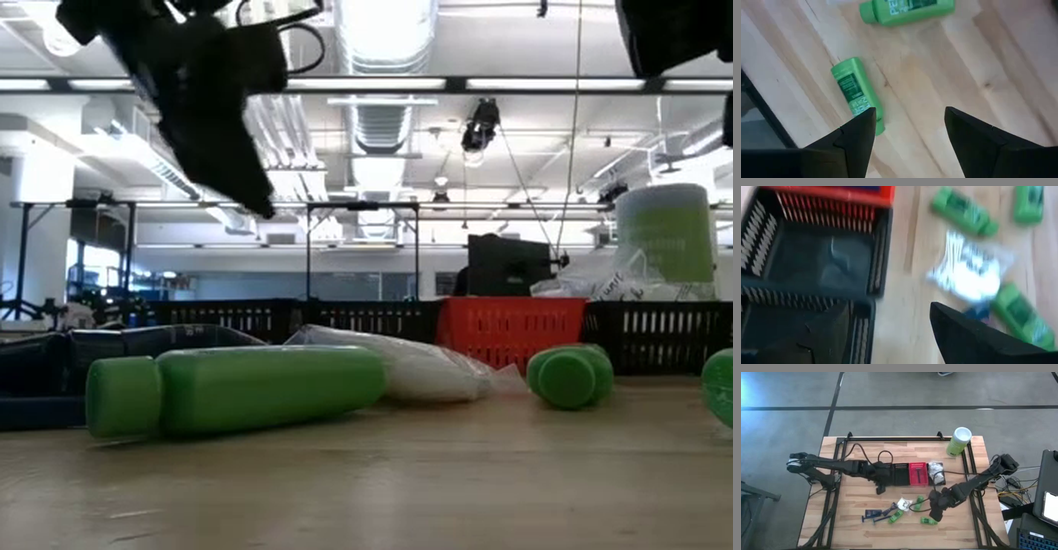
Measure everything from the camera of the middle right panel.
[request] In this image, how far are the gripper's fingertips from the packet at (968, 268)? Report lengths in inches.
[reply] 6.5 inches
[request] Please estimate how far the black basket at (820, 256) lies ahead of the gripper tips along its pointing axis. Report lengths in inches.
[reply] 5.6 inches
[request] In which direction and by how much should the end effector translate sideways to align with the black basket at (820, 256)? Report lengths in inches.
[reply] left by 3.0 inches
